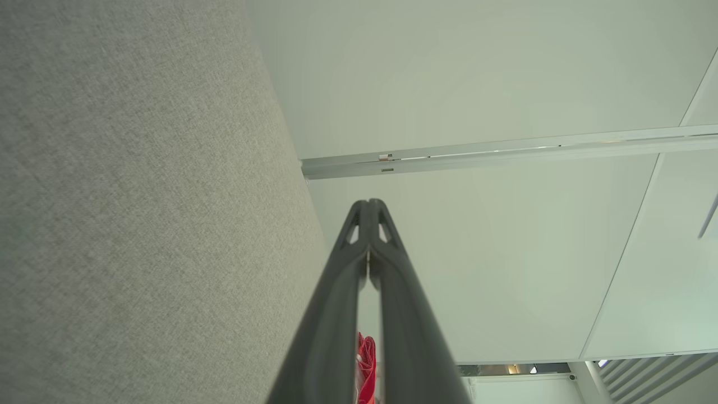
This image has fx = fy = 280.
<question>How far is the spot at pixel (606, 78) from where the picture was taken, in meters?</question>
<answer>0.582 meters</answer>
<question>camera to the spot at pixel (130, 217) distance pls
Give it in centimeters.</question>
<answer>14.3 centimeters</answer>
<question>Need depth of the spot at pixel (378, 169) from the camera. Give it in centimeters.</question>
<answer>77.5 centimeters</answer>
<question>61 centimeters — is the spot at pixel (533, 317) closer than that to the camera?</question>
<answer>no</answer>
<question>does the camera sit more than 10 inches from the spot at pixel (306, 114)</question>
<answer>yes</answer>
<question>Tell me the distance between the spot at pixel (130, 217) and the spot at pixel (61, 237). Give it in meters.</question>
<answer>0.032 meters</answer>
